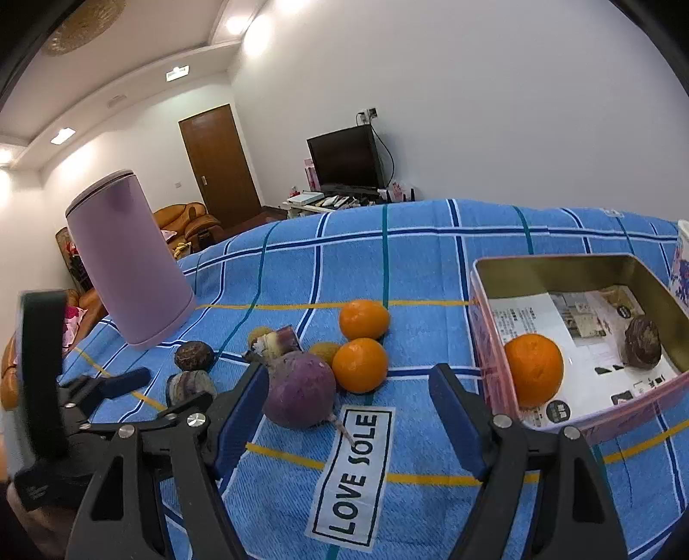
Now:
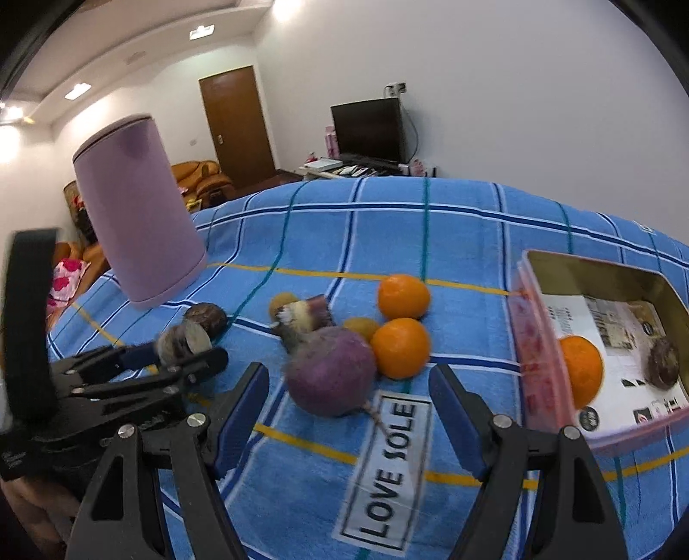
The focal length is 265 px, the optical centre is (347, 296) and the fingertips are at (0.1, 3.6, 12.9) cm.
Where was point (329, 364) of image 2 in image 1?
[290, 383]
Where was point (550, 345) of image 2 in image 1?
[497, 348]
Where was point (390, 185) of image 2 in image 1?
[352, 216]
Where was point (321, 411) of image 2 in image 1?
[292, 425]
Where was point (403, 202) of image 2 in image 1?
[364, 231]
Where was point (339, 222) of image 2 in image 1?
[308, 257]
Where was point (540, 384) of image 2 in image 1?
[493, 386]
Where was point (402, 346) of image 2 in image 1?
[359, 363]
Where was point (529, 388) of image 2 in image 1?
[487, 390]
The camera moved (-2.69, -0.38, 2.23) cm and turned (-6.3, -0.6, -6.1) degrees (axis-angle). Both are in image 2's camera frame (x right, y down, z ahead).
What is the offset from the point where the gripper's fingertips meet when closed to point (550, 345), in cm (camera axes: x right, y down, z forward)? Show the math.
Same point in image 1: (497, 348)
Lens distortion: too large to triangulate
Depth by eye ≈ 11.1 cm
Right of the camera ≈ 11.1 cm
Down from the camera ≈ 2.6 cm
Offset = (right, down, depth) - fingertips = (11.1, 2.6, 11.1) - (0.1, 3.6, 12.9) = (11.0, -1.0, -1.8) cm
Between the fingers? no
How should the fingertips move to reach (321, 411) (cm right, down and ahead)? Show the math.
Same point in image 1: (292, 425)
Lens distortion: too large to triangulate
Depth by eye ≈ 12.9 cm
Right of the camera ≈ -1.3 cm
Down from the camera ≈ 6.0 cm
Offset = (right, down, depth) - fingertips = (-1.3, 6.0, 12.9) - (0.1, 3.6, 12.9) = (-1.4, 2.4, 0.0) cm
Between the fingers? no
